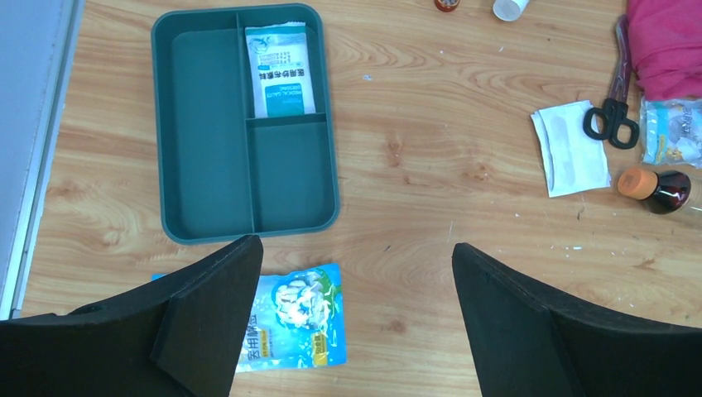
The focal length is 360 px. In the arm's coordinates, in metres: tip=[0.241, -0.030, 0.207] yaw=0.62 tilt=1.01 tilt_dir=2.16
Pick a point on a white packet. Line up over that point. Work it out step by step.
White packet: pixel (276, 41)
Spot straight below the gripper: (345, 249)
Gap right in the image ≈ -0.075 m
Gap up in the image ≈ 0.202 m
Image right, in the arm's axes = (cos(yaw), sin(yaw)) = (cos(0.62), sin(0.62)) = (0.814, 0.581)
Image up, in the arm's axes = (-sin(yaw), cos(yaw)) = (-0.581, 0.814)
Move = gap right × image right + gap up × image up = -0.075 × (0.814, 0.581) + 0.202 × (-0.581, 0.814) = (-0.178, 0.121) m
Target = tip + move = (0.241, -0.030) + (-0.178, 0.121) = (0.063, 0.091) m
Distance to move = √((-0.178)² + 0.121²) = 0.215 m
Already lined up (within 0.02 m)? 0.215 ≥ 0.02, so no
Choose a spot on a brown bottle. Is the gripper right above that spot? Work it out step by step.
Brown bottle: pixel (666, 190)
Spot straight below the gripper: (345, 249)
Gap right in the image ≈ 0.296 m
Gap up in the image ≈ 0.060 m
Image right, in the arm's axes = (cos(yaw), sin(yaw)) = (cos(0.62), sin(0.62)) = (0.814, 0.581)
Image up, in the arm's axes = (-sin(yaw), cos(yaw)) = (-0.581, 0.814)
Move = gap right × image right + gap up × image up = 0.296 × (0.814, 0.581) + 0.060 × (-0.581, 0.814) = (0.206, 0.221) m
Target = tip + move = (0.241, -0.030) + (0.206, 0.221) = (0.447, 0.191) m
Distance to move = √(0.206² + 0.221²) = 0.302 m
Lined up (within 0.02 m)? 0.302 ≥ 0.02, so no
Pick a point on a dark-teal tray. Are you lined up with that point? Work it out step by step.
Dark-teal tray: pixel (247, 167)
Spot straight below the gripper: (345, 249)
Gap right in the image ≈ -0.097 m
Gap up in the image ≈ 0.076 m
Image right, in the arm's axes = (cos(yaw), sin(yaw)) = (cos(0.62), sin(0.62)) = (0.814, 0.581)
Image up, in the arm's axes = (-sin(yaw), cos(yaw)) = (-0.581, 0.814)
Move = gap right × image right + gap up × image up = -0.097 × (0.814, 0.581) + 0.076 × (-0.581, 0.814) = (-0.123, 0.006) m
Target = tip + move = (0.241, -0.030) + (-0.123, 0.006) = (0.118, -0.024) m
Distance to move = √((-0.123)² + 0.006²) = 0.123 m
Lined up (within 0.02 m)? 0.123 ≥ 0.02, so no
